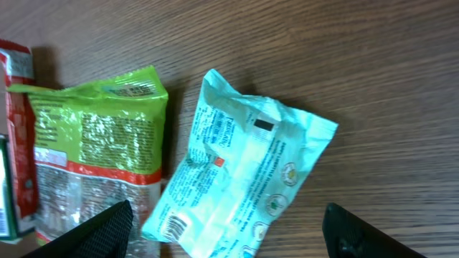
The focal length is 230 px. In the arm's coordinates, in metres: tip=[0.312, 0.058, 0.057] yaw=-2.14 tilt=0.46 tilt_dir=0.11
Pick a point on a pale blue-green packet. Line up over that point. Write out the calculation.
Pale blue-green packet: pixel (260, 140)
Where the gripper would land: (245, 188)
Error right in the picture ≈ 0.008 m
Error up in the picture ≈ 0.026 m
Picture right, in the arm's axes = (cos(yaw), sin(yaw)) = (cos(-2.14), sin(-2.14)) = (-0.539, -0.842)
Picture up, in the arm's axes = (-sin(yaw), cos(yaw)) = (0.842, -0.539)
Move = error right × picture right + error up × picture up = 0.008 × (-0.539, -0.842) + 0.026 × (0.842, -0.539) = (0.018, -0.021) m
New position = tip + move = (0.312, 0.058) + (0.018, -0.021) = (0.330, 0.037) m
Length of the move = √(0.018² + (-0.021)²) = 0.028 m
Lined up before the move (within 0.02 m)? 0.028 ≥ 0.02, so no
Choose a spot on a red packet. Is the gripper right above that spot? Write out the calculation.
Red packet: pixel (15, 53)
Where the gripper would land: (245, 188)
Error right in the picture ≈ -0.211 m
Error up in the picture ≈ 0.092 m
Picture right, in the arm's axes = (cos(yaw), sin(yaw)) = (cos(-2.14), sin(-2.14)) = (-0.539, -0.842)
Picture up, in the arm's axes = (-sin(yaw), cos(yaw)) = (0.842, -0.539)
Move = error right × picture right + error up × picture up = -0.211 × (-0.539, -0.842) + 0.092 × (0.842, -0.539) = (0.191, 0.128) m
New position = tip + move = (0.312, 0.058) + (0.191, 0.128) = (0.503, 0.186) m
Length of the move = √(0.191² + 0.128²) = 0.230 m
Lined up (within 0.02 m)? 0.230 ≥ 0.02, so no
